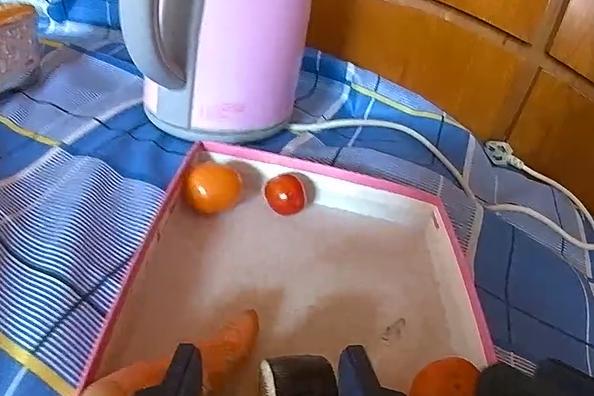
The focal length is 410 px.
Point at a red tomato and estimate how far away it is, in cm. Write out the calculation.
Location: (286, 194)
Endpoints: (277, 175), (294, 214)
Apparent size = sqrt((294 - 277)**2 + (214 - 175)**2) = 43 px
Real size ~ 2.8 cm
Distance = focal length * real size / apparent size = 410 * 2.8 / 43 = 26.7 cm
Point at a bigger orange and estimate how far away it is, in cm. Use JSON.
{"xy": [444, 393], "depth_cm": 16.4}
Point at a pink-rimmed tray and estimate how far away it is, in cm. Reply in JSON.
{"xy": [133, 290], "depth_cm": 18.6}
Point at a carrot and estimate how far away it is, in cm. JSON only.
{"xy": [229, 349], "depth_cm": 17.4}
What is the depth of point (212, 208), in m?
0.26
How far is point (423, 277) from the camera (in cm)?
26.3
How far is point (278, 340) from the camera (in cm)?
20.5
